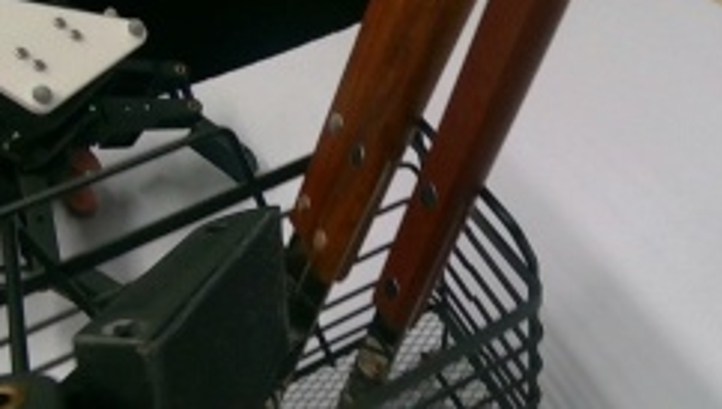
quick check: point (639, 314) or point (177, 55) closer to cam? Answer in a sentence.
Of the two, point (639, 314) and point (177, 55), the one nearest the camera is point (639, 314).
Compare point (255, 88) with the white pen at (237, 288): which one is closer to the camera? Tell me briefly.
I can't see the white pen here.
Does this frame include the handles?
yep
Which is at less depth: point (335, 189) or point (681, 126)? Answer in a sentence.
For point (335, 189) versus point (681, 126), closer to the camera is point (335, 189).
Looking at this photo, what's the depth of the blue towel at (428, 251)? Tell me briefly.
No blue towel in view, so I can't say.
